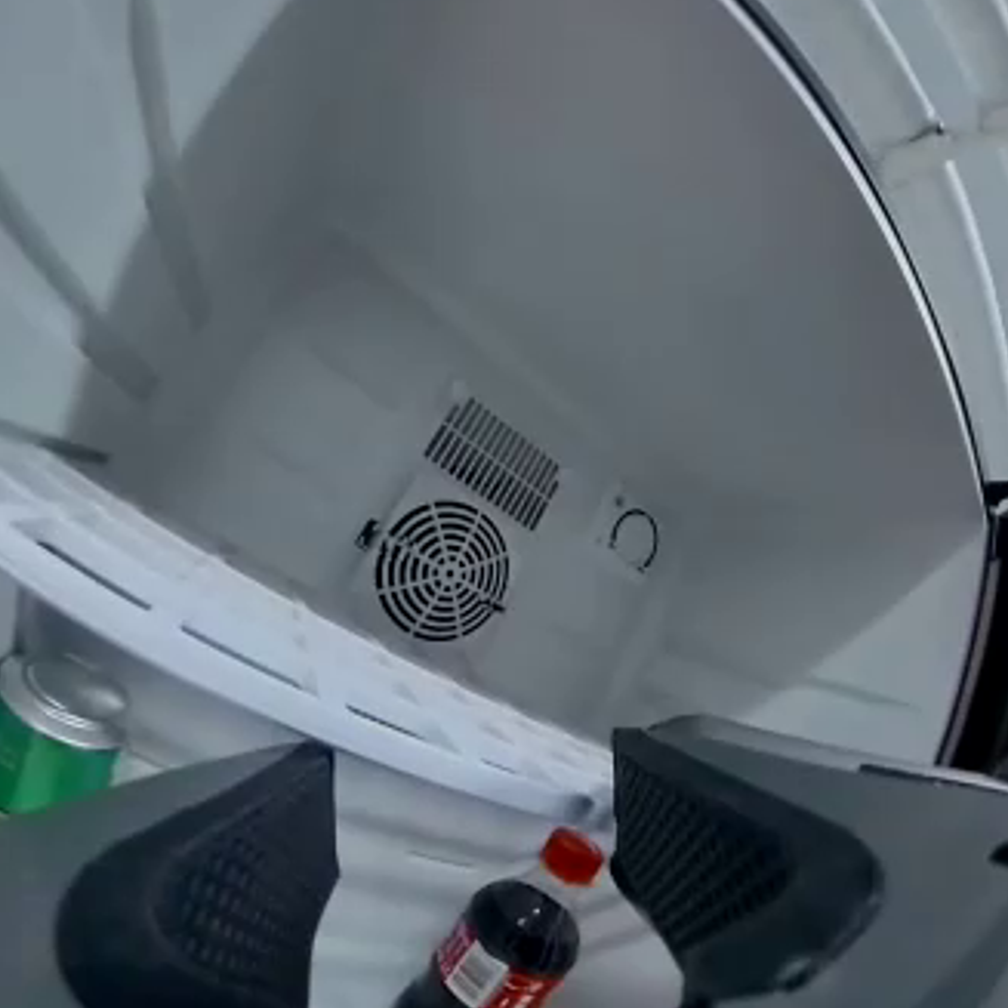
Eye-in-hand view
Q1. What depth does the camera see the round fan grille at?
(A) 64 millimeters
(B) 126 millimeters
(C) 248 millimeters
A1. C

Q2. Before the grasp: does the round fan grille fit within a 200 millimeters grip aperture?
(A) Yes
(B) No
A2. A

